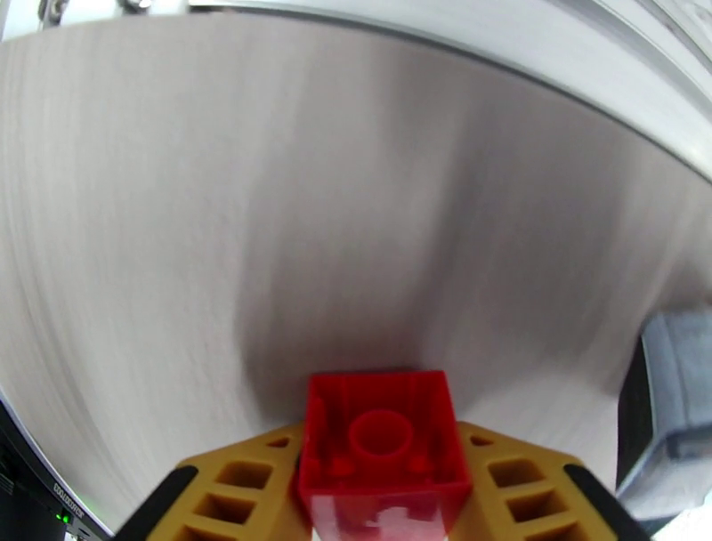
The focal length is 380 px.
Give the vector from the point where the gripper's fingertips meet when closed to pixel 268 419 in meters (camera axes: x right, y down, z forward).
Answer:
(-0.029, -0.006, 0.002)

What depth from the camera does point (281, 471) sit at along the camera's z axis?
64 millimetres

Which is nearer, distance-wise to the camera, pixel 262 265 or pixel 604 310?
pixel 262 265

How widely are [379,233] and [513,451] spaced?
0.055 meters

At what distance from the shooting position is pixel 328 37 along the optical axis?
0.054 m

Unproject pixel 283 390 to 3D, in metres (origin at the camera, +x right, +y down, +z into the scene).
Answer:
(-0.021, 0.031, 0.088)

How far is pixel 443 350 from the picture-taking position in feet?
0.292

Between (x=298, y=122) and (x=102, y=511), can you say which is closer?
(x=298, y=122)

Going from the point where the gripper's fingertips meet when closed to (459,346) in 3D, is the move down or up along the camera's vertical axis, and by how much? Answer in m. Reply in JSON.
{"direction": "up", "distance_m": 0.028}

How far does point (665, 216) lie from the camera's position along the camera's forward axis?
82 mm

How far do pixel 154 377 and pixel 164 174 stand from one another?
2.11 inches

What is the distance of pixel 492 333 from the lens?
8.9 cm

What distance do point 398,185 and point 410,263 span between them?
17 mm

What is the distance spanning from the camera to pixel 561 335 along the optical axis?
0.312 feet

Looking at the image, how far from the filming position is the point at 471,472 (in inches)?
2.48

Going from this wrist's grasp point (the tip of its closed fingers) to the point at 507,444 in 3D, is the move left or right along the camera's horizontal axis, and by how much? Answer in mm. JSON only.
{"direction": "right", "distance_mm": 29}

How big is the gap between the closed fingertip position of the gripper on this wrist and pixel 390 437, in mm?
21

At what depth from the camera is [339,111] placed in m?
0.061

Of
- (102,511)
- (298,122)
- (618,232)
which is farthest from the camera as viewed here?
(102,511)

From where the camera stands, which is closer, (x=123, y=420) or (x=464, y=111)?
(x=464, y=111)

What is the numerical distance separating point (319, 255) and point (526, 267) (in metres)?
0.047

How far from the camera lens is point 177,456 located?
0.322 ft

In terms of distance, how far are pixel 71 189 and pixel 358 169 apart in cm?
6.1

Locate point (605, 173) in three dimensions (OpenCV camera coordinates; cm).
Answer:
(5.7, -2.1, 7.3)

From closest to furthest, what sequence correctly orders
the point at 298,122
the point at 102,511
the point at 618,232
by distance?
1. the point at 298,122
2. the point at 618,232
3. the point at 102,511

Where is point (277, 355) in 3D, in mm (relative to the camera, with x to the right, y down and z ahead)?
(-21, 21, 82)

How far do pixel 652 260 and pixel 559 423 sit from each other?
2.81 inches
